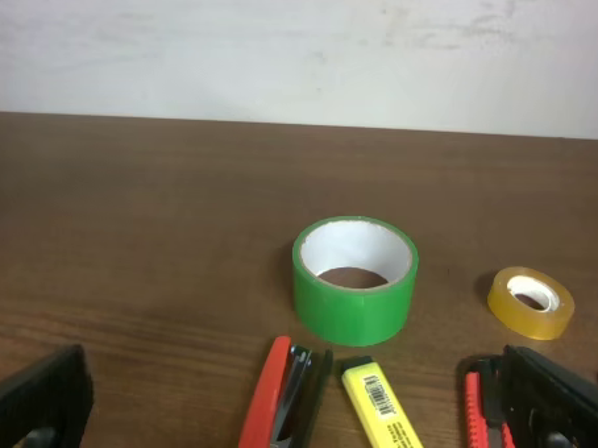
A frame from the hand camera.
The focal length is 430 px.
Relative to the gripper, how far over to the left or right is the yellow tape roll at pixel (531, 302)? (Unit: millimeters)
Best guess: 175 millimeters to the right.
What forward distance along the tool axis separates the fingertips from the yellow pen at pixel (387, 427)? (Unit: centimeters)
Estimated 9.0 centimeters.
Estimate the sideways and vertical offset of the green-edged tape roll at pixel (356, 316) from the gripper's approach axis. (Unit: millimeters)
Move 37 millimeters to the right and 109 millimeters down.
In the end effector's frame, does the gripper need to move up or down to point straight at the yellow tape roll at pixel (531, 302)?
To aim directly at the yellow tape roll at pixel (531, 302), the end effector must shift, in its own frame, down.
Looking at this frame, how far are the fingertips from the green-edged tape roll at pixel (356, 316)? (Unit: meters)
The gap is 0.192 meters.
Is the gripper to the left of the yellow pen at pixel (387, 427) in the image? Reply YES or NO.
YES
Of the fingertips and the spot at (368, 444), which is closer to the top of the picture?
The fingertips are nearer the top of the picture than the spot at (368, 444).
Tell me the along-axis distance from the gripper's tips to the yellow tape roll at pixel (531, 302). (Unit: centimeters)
I'd say 19.2 centimeters.
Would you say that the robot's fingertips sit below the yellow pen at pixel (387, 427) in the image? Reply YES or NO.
NO.
